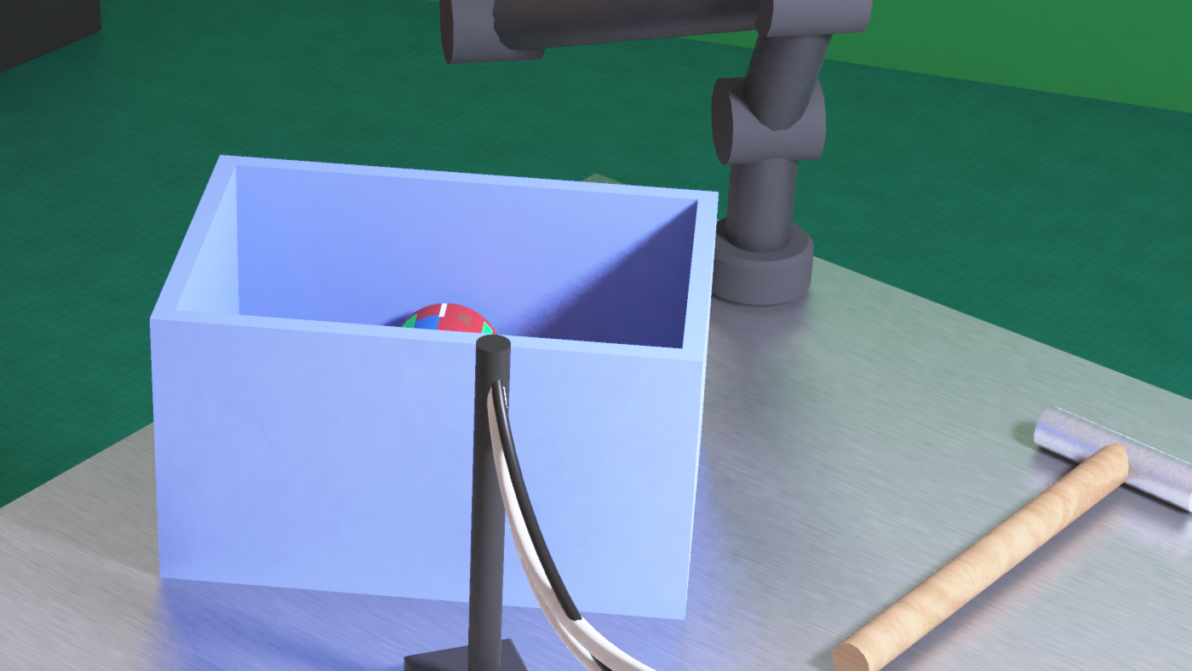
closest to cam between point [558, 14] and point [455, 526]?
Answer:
point [455, 526]
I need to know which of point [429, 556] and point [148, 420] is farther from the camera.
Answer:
point [148, 420]
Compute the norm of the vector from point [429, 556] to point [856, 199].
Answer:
roughly 2.49 m
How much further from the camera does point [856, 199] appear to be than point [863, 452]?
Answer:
roughly 2.26 m
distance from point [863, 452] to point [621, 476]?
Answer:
roughly 0.26 m
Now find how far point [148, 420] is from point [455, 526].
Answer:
roughly 1.91 m
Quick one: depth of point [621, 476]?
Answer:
roughly 1.59 m
